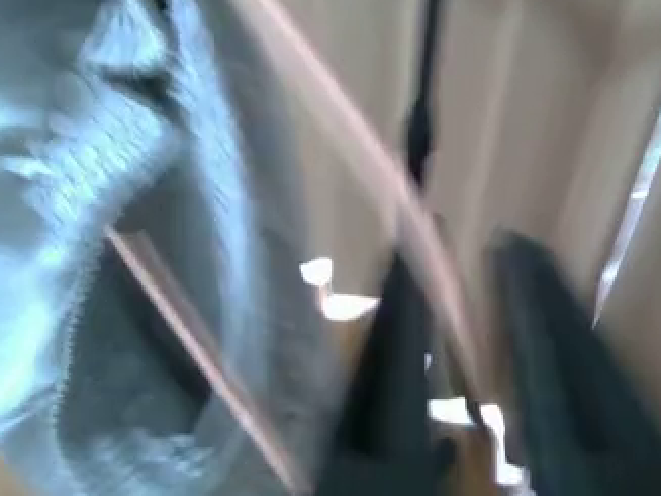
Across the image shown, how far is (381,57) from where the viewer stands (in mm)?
891

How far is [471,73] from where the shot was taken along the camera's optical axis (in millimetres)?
808

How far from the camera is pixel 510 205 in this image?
85.5 centimetres

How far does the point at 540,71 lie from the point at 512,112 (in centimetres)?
7.2

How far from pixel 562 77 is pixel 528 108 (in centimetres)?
6.6

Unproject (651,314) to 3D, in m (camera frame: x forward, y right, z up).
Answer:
(0.767, 0.396, -0.082)

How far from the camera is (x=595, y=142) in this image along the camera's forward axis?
0.712 m

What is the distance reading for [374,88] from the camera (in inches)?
37.07

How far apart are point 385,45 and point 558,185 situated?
29.2cm

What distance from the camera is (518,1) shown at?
0.702m

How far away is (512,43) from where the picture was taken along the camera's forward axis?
0.731 metres

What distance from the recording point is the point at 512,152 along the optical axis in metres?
0.812

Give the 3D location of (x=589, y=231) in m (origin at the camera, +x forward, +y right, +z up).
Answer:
(0.784, 0.320, 0.020)

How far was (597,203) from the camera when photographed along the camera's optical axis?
2.472 feet

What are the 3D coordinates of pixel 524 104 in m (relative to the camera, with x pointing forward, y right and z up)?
(0.756, 0.227, 0.167)
